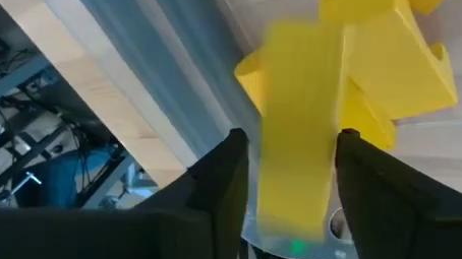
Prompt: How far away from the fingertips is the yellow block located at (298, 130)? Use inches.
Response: 0.4

